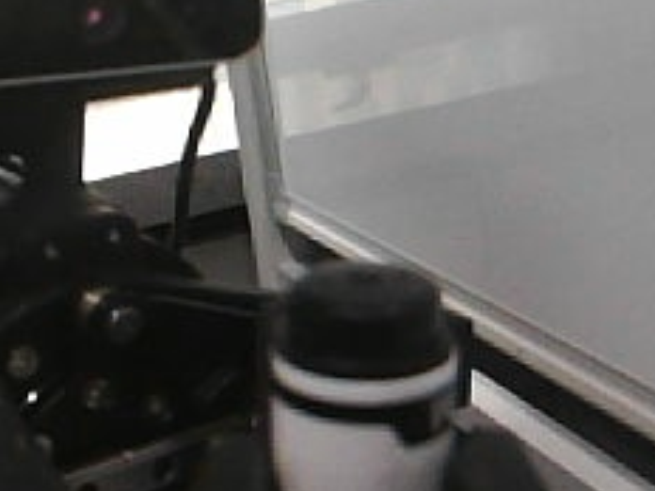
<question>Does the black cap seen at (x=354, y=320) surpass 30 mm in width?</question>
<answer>no</answer>
